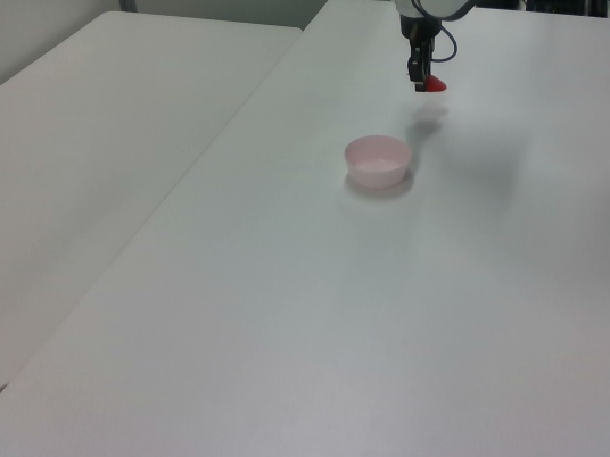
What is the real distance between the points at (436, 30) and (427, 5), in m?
0.180
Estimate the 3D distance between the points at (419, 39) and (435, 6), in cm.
18.6
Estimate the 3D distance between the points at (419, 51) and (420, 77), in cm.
5.1
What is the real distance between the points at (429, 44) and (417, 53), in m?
0.035
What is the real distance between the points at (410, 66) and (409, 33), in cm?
6.0
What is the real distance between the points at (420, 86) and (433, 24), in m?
0.140
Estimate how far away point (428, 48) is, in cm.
129.6
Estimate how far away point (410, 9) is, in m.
1.220
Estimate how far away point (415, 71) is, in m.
1.292
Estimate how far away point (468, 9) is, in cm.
107.7
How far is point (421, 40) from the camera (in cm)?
126.7
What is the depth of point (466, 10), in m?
1.080
